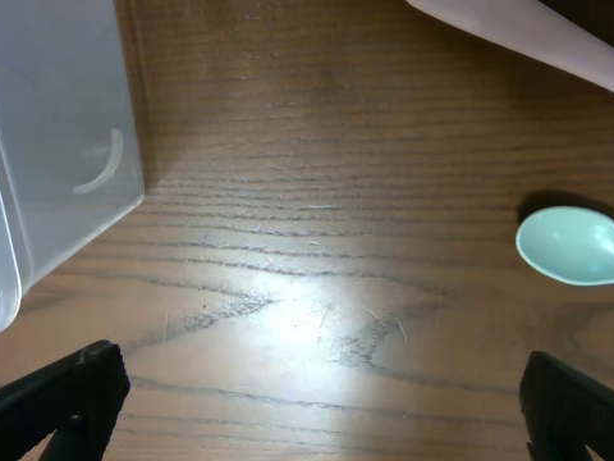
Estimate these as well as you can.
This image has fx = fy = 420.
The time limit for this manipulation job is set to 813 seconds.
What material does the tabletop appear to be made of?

Wood or a wood-like finish

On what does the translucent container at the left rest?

The translucent container rests on the brown, wood-grained surface.

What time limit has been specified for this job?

813 seconds

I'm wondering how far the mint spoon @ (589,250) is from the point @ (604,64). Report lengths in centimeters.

about 7.5 centimeters

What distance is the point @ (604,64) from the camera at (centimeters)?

about 15.1 centimeters

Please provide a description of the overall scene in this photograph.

The photograph shows a brown surface with visible grain and a bright reflection, viewed from above. A translucent container stands at the left, a pale mint, rounded object lies at the right edge, and part of a pale object enters at the upper right. Two dark gripper fingers are visible at the lower corners.

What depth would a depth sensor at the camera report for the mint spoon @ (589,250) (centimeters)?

about 17.4 centimeters

